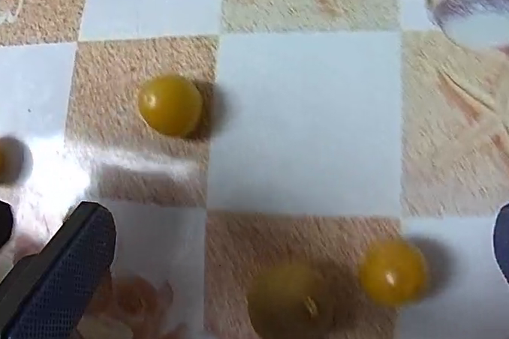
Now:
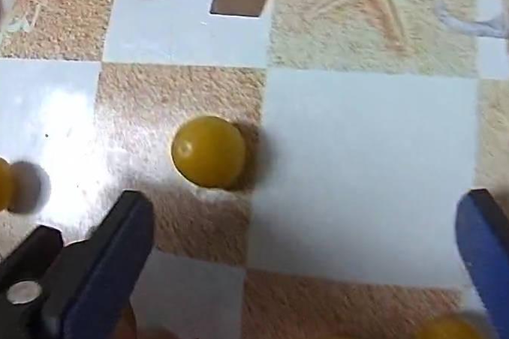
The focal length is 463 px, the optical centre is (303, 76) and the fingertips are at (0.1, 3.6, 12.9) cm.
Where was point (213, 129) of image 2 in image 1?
[174, 87]
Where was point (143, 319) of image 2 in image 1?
[117, 269]
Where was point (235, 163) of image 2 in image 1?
[193, 115]
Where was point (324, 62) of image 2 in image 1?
[267, 26]
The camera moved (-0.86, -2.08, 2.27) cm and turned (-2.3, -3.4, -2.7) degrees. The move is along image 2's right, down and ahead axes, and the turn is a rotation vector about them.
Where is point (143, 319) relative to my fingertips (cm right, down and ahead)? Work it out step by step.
Match in image 1: (117, 269)
Lens distortion: too large to triangulate
Depth ≈ 13.6 cm
Right of the camera ≈ -5.5 cm
Down from the camera ≈ 8.3 cm
Offset = (right, down, depth) - fingertips = (-5.5, 8.3, 13.6) - (0.1, 3.6, 12.9) = (-5.6, 4.7, 0.7) cm
Would closing now pinch that exact spot? no
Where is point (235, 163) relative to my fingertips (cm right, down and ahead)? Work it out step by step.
Match in image 1: (193, 115)
Lens distortion: small
With the camera's turn undone = (193, 115) rotated by (2.3, 3.4, 2.7) degrees = (221, 91)
Shift in y = 91 - 163 = -72 px
Pixels from centre = 91 - 76 = 15 px
Depth = (focal length × move down - pixels from centre × move ahead) / shift = (463 × (-2.08) - 15 × 2.27) / (-72) = (-963.04 - 34.05) / (-72) = -997.09 / (-72) = 13.8 cm
Right of the camera = (x - centre x) × depth / focal length = (235 - 303) × 13.8 / 463 = -2.0 cm
Down from the camera = (y - centre y) × depth / focal length = (163 - 76) × 13.8 / 463 = 2.6 cm
Offset = (right, down, depth) - fingertips = (-2.0, 2.6, 13.8) - (0.1, 3.6, 12.9) = (-2.1, -1.0, 0.9) cm
Would closing now pinch that exact spot? maybe
